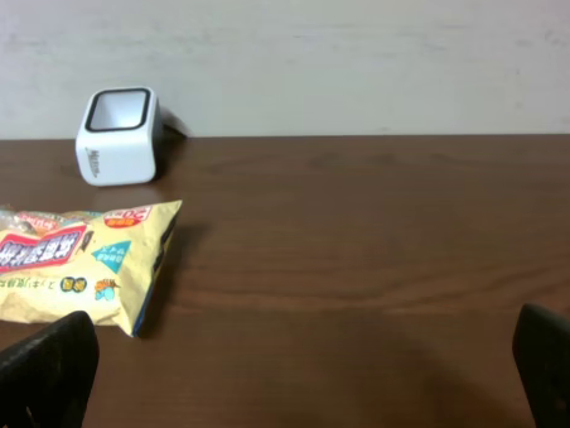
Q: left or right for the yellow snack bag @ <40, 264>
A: Left.
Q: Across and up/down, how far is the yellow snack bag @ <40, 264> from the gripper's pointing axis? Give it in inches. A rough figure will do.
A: 8 inches left and 4 inches down.
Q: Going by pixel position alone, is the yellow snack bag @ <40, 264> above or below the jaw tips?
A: Above.
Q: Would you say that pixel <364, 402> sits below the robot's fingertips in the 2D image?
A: Yes.
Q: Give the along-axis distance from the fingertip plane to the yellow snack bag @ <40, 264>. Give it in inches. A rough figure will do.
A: 8 inches.
